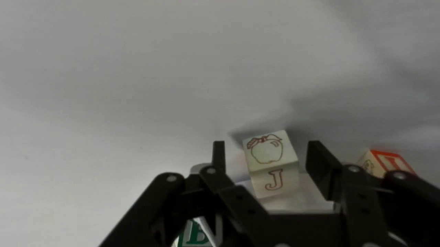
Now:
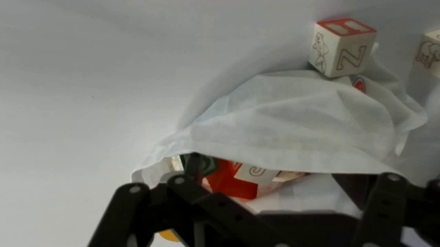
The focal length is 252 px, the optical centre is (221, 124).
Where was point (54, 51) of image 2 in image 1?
[126, 103]
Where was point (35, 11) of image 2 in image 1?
[128, 68]
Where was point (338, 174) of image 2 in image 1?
on the gripper
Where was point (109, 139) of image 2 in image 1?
[133, 184]
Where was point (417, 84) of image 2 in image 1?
hidden
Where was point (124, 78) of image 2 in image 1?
[177, 141]
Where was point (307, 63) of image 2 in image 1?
hidden
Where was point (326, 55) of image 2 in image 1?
hidden
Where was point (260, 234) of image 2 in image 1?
on the gripper
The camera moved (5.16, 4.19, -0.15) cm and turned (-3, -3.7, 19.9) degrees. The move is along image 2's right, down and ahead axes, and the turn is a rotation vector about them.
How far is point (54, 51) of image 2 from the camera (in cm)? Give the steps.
In image 1: (126, 103)
Lens distortion: small
Corrected for the turn = (126, 103) rotated by (3, 3.7, -19.9) degrees = (140, 121)
Shift in x = 140 - 54 = 86 px
Pixels from centre = 140 - 221 = -81 px
Depth = (focal length · move right - pixels from centre · move ahead) / shift = (252 · 5.16 - (-81) · (-0.15)) / 86 = (1300.32 - 12.15) / 86 = 1288.17 / 86 = 15.0 cm
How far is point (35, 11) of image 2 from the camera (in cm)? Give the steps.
In image 1: (128, 68)
Lens distortion: small
Corrected for the turn = (128, 68) rotated by (3, 3.7, -19.9) degrees = (130, 88)
Shift in x = 130 - 35 = 95 px
Pixels from centre = 130 - 221 = -91 px
Depth = (focal length · move right - pixels from centre · move ahead) / shift = (252 · 5.16 - (-91) · (-0.15)) / 95 = (1300.32 - 13.65) / 95 = 1286.67 / 95 = 13.5 cm
